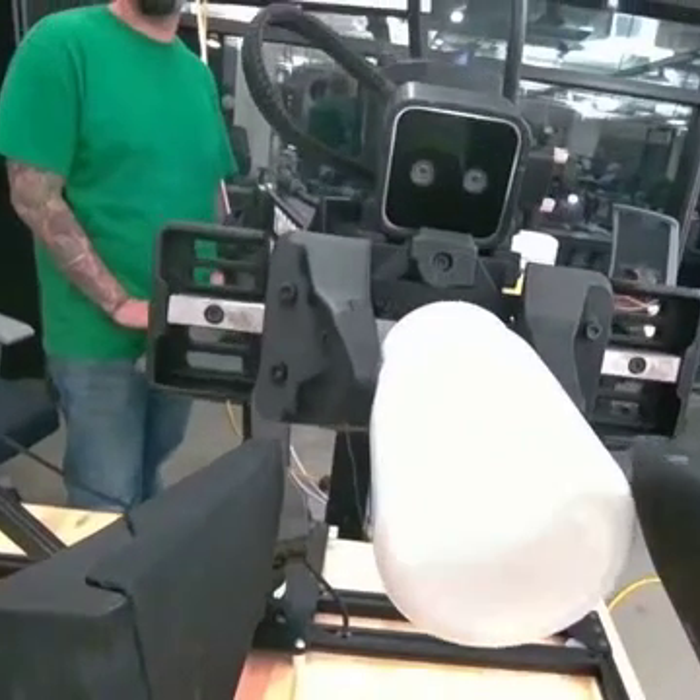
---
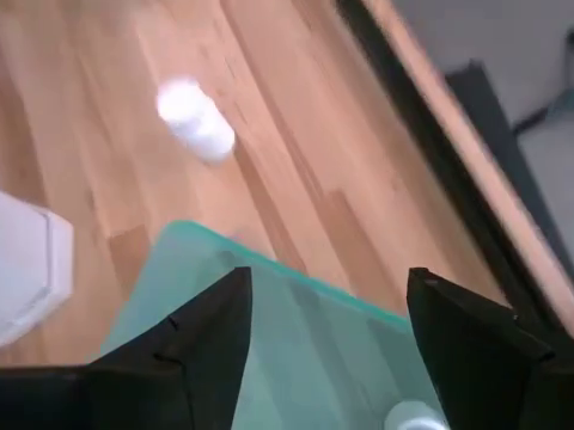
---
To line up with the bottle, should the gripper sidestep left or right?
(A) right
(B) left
B
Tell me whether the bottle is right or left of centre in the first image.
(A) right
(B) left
A
